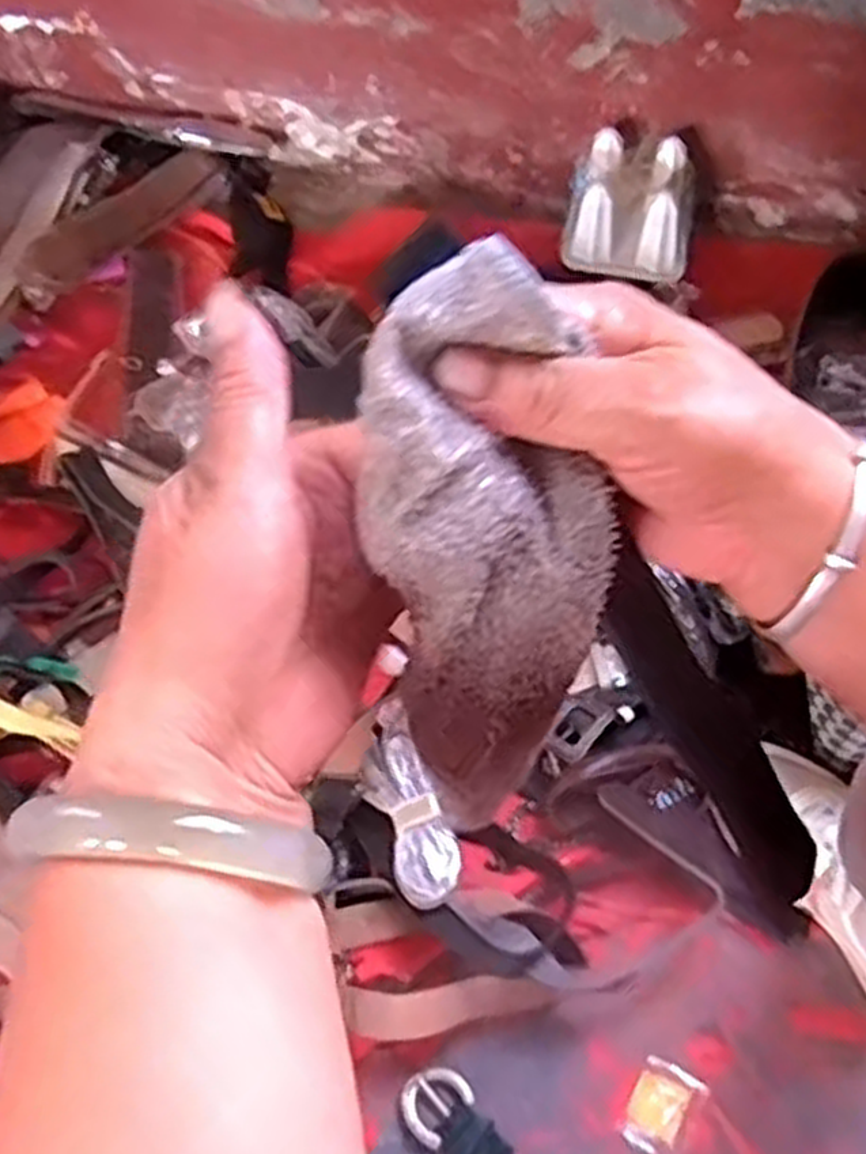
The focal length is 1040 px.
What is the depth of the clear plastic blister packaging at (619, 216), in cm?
101.9
